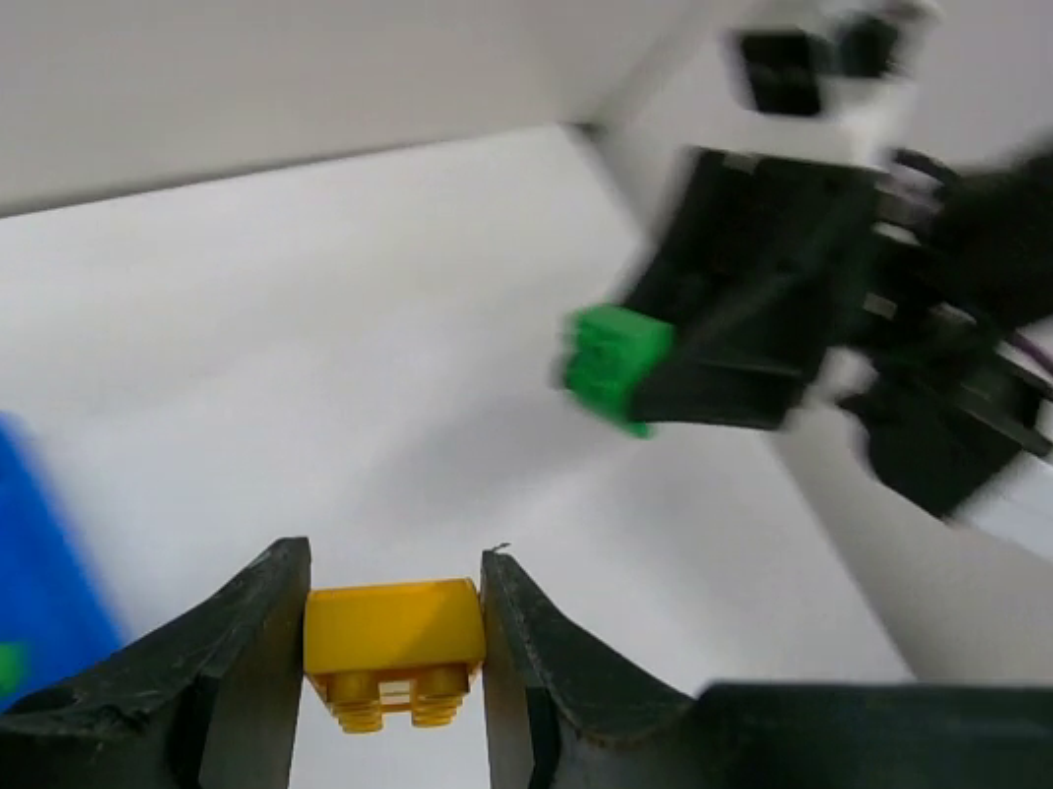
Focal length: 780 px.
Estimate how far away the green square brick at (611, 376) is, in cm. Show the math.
Real span: about 4.1 cm
Edges: (602, 416), (629, 309)
Apparent span = sqrt((629 - 602)^2 + (416 - 309)^2) = 110 px
Distance from the camera = focal length * real span / apparent span = 780 * 4.1 / 110 = 29.1 cm
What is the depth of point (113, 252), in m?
0.53
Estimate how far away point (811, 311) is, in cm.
29.4
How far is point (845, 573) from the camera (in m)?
0.80
